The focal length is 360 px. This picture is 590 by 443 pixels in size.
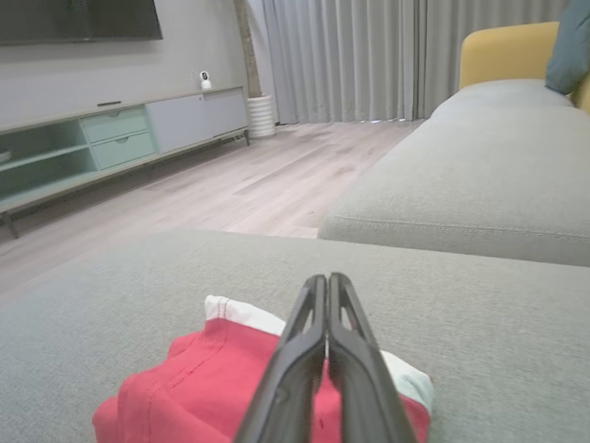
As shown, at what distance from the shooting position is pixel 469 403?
18.8 centimetres

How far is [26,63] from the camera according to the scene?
2.12 m

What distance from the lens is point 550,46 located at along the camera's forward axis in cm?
211.7

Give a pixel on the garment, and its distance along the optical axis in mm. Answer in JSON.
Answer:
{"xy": [177, 411], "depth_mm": 159}

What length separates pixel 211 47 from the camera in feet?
10.77

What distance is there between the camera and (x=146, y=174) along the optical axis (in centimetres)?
269.9

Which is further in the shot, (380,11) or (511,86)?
(380,11)

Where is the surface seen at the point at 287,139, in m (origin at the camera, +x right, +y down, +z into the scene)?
(-0.060, -0.731, 3.346)

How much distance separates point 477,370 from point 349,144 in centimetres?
272.2

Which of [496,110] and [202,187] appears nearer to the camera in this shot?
[496,110]

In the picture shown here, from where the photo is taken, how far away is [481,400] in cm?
18.8

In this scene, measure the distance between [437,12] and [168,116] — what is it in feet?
7.95

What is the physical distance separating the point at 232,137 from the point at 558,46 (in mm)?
2388

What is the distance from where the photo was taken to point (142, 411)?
0.546 feet

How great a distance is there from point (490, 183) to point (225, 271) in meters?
0.45

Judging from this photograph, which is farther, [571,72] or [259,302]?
[571,72]

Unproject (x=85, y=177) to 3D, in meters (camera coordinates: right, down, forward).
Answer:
(-1.156, -0.238, 2.111)

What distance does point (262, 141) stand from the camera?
11.250ft
